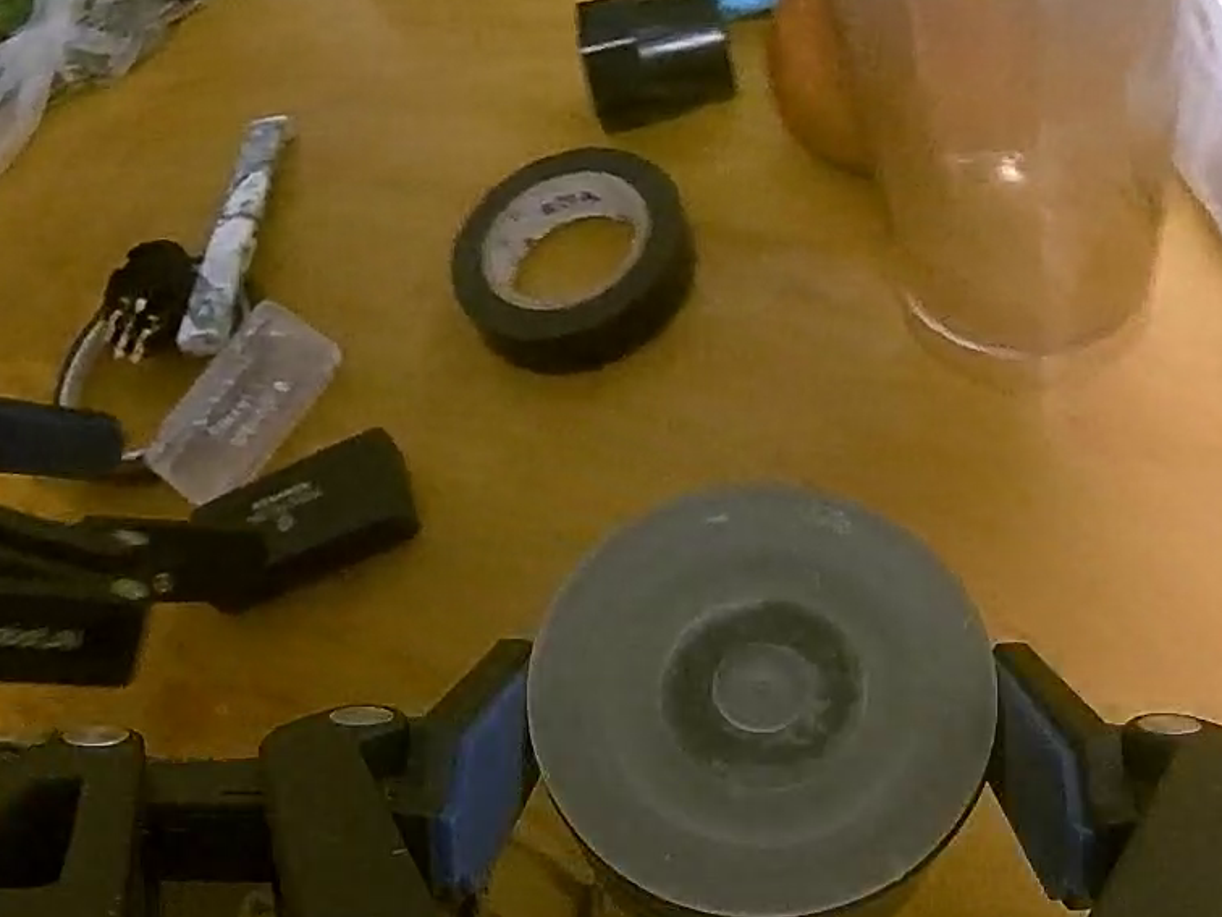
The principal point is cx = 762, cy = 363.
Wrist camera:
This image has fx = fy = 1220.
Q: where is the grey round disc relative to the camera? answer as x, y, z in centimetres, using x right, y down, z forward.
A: (0.0, 3.2, 12.7)
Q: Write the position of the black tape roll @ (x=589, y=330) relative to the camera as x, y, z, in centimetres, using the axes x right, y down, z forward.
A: (-4.9, -1.4, 33.7)
